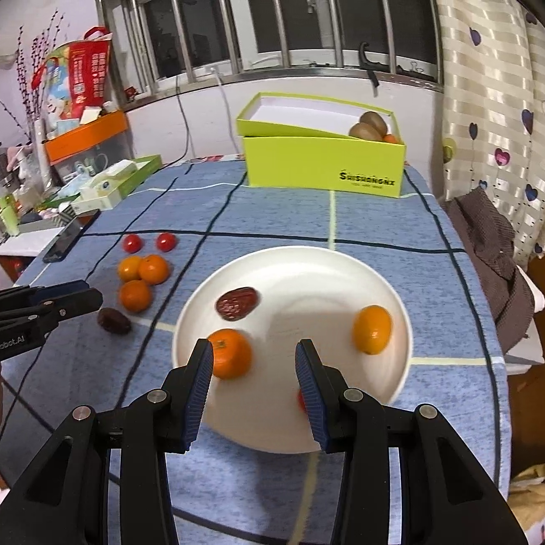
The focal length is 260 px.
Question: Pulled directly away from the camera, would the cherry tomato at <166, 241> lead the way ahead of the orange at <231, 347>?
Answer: yes

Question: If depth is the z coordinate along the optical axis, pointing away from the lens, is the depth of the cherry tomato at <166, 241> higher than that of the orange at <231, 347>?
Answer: yes

